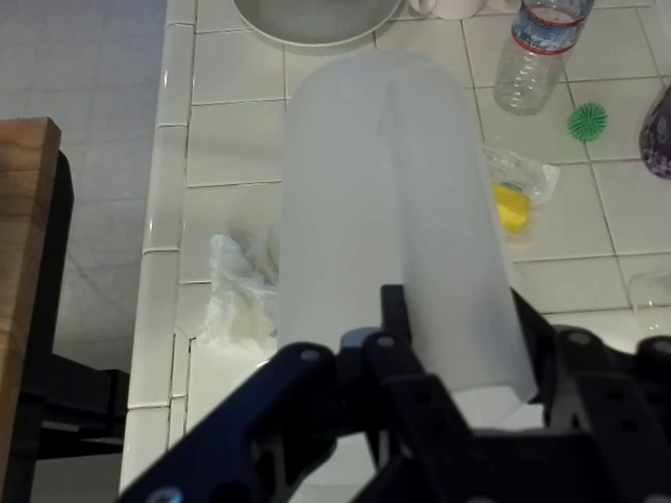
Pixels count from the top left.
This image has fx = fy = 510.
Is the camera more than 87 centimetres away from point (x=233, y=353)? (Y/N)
N

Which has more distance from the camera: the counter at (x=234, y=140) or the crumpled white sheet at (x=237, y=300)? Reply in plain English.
The counter, by depth.

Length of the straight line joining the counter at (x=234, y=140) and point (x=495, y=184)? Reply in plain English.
Roughly 28.7 centimetres in a straight line.

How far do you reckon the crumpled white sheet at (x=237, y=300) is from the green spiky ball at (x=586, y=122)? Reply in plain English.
It comes to 41.2 centimetres.

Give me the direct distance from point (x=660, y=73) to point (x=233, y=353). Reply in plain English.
Around 55.9 centimetres.

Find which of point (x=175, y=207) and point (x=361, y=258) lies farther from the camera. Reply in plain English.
Probably point (x=175, y=207).

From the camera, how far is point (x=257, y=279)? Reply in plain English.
Roughly 49.6 centimetres.

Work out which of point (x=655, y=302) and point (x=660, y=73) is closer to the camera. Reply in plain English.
Point (x=655, y=302) is nearer.

